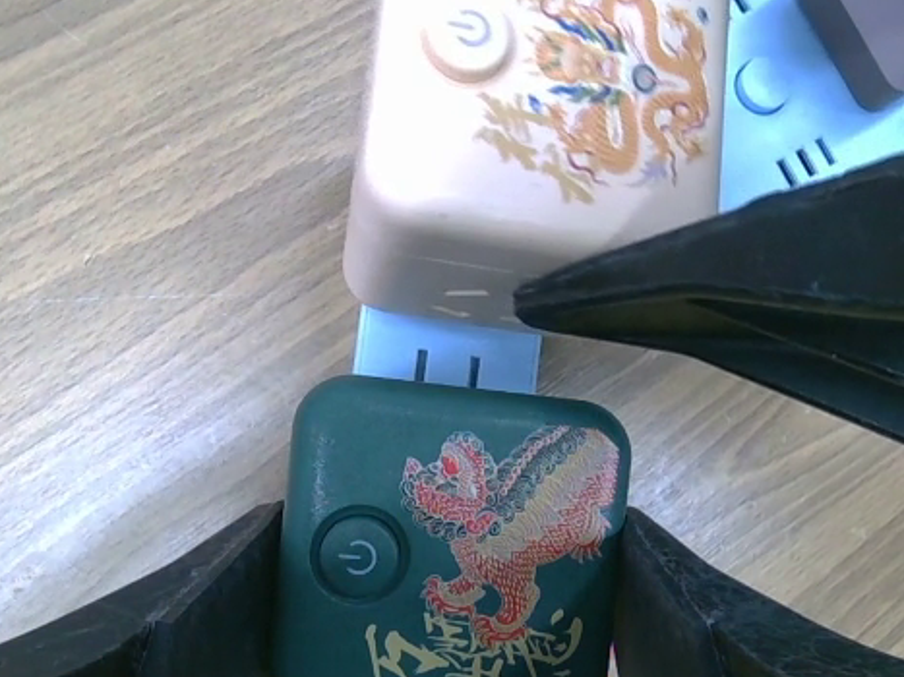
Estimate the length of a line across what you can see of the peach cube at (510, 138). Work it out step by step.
Actual size ≈ 5.5 cm
Endpoints: (363, 129), (718, 151)
Size in the image = √((718 - 363)² + (151 - 129)²) = 356 px
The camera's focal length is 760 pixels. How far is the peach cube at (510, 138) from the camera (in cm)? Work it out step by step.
Distance = focal length × actual size / size in the image = 760 × 5.5 / 356 = 11.7 cm
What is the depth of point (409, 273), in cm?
12.6
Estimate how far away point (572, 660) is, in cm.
12.2
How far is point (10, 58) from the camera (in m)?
0.19
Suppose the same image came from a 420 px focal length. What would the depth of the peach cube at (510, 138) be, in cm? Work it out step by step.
Distance = focal length × actual size / size in the image = 420 × 5.5 / 356 = 6.5 cm
